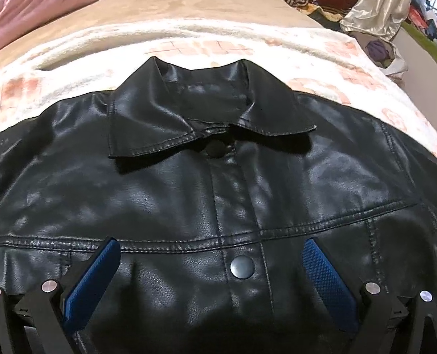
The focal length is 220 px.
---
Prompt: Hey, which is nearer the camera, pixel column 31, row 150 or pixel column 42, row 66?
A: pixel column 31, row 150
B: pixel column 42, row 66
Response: A

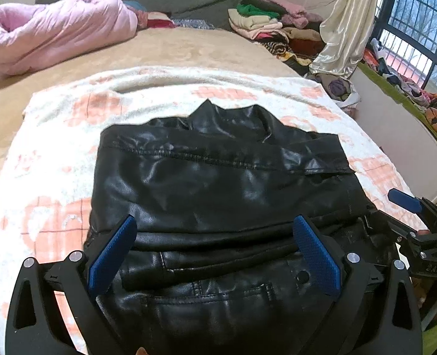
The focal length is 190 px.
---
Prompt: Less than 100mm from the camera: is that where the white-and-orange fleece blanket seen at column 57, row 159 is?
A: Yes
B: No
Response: B

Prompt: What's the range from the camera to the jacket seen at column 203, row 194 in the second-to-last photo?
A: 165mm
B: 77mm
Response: A

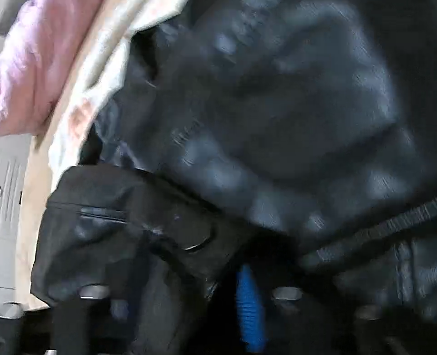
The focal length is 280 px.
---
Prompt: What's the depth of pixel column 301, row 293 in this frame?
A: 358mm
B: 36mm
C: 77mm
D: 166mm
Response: C

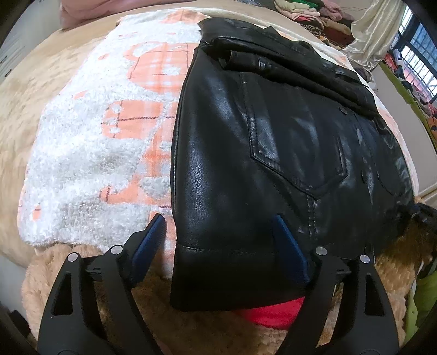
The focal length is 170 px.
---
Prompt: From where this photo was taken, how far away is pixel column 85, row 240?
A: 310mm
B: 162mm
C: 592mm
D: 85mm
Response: D

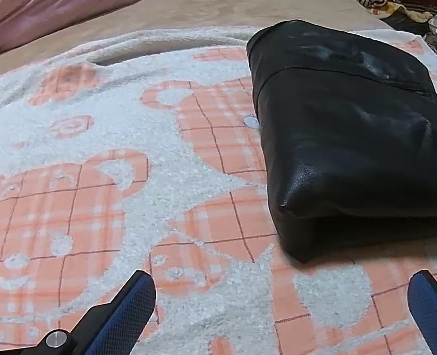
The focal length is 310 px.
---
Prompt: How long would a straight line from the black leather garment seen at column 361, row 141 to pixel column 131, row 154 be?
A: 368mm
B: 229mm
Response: B

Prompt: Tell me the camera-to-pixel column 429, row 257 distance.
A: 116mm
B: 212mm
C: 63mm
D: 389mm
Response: B

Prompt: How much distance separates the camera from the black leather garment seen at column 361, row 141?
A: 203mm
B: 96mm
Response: A

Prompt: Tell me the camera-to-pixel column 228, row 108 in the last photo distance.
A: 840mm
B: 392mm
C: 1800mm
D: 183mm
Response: B

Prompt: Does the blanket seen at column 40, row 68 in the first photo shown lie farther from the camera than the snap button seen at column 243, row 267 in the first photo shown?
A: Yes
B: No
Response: A

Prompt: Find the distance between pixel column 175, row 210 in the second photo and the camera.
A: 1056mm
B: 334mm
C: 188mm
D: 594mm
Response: C

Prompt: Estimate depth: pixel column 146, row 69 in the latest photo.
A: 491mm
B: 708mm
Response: A

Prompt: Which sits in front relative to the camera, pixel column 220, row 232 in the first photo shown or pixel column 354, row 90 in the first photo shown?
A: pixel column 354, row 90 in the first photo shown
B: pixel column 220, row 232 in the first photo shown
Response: B

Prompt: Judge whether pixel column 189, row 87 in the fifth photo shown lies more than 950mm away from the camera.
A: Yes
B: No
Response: B

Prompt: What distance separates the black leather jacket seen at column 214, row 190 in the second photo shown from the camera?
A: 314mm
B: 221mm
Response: B

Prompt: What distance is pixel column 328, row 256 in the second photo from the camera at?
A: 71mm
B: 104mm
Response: A

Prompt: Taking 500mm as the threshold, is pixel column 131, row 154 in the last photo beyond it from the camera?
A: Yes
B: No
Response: B

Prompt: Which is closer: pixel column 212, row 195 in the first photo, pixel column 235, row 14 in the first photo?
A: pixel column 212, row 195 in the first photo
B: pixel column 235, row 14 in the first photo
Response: A

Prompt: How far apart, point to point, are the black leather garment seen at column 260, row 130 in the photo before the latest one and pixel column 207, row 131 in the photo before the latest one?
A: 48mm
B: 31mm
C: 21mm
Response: A

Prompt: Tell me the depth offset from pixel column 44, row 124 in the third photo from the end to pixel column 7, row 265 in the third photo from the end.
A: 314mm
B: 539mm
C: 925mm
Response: B

